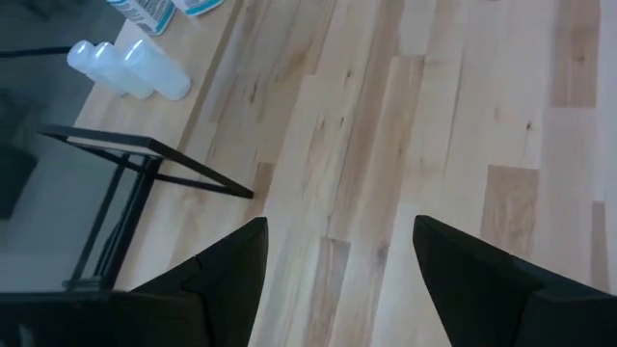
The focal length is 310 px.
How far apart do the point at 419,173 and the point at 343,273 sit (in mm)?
145

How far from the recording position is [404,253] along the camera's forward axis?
0.341 metres

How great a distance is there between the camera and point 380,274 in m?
0.343

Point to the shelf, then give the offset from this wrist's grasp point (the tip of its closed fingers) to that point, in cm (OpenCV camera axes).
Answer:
[208,58], offset (-12.4, -15.0, 23.5)

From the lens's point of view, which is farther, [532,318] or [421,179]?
[421,179]

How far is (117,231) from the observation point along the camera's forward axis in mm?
495

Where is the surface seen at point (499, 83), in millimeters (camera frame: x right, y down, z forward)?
(220, -109, 362)

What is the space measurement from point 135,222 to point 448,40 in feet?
1.759

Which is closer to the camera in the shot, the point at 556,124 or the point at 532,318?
the point at 532,318

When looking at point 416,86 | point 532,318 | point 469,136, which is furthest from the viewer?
point 416,86

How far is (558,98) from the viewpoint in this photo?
333 mm

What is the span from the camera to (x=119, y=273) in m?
0.488

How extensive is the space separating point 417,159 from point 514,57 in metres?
0.166

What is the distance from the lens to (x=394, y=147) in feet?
1.261

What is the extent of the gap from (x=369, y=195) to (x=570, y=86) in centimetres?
24.4

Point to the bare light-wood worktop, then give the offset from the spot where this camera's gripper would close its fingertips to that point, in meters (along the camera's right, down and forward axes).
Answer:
[423, 145], offset (0.124, -0.057, 0.262)

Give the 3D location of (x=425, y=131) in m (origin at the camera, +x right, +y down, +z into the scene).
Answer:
(0.138, -0.055, 0.377)

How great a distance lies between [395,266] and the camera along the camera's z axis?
1.115ft

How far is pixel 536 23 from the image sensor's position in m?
0.369
